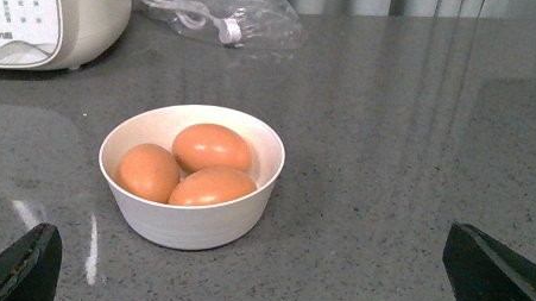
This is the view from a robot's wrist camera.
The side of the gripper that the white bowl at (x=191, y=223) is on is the left.
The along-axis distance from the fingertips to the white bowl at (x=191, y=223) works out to 129 millimetres.
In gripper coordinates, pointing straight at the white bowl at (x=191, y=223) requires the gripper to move down.
